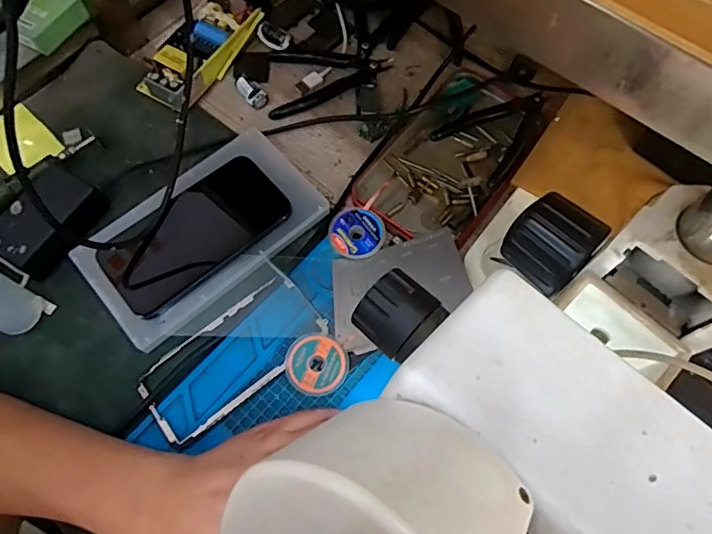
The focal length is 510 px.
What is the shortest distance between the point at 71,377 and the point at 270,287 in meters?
0.161

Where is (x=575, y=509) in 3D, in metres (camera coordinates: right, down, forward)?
(0.055, 0.061, 0.129)

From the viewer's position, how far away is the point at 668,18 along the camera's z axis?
144 millimetres

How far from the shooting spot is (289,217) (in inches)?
16.61

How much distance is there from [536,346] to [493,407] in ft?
0.100

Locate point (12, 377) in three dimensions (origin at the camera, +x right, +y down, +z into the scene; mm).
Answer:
(-252, 81, 376)

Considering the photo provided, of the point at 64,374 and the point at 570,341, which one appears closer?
the point at 570,341

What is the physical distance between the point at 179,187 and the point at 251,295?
10.7cm

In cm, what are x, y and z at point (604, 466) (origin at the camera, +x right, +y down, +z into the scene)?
(6.8, 5.4, 14.0)

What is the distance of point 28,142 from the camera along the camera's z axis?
1.510ft

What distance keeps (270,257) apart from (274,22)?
0.263m

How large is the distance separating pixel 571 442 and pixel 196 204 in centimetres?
63.9

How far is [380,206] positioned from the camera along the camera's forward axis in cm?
44.6

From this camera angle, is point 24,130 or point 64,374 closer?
point 64,374

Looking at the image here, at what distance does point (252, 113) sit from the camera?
486mm

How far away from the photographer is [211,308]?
0.405 meters

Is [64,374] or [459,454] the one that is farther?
[64,374]

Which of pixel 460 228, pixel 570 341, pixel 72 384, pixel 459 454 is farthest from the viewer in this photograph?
pixel 460 228

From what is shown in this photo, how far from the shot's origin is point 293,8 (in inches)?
21.33

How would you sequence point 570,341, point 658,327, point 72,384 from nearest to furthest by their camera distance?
point 570,341 → point 658,327 → point 72,384

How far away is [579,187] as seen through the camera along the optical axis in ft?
1.423

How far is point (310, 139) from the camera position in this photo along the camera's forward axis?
0.480m

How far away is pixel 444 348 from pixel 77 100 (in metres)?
0.501
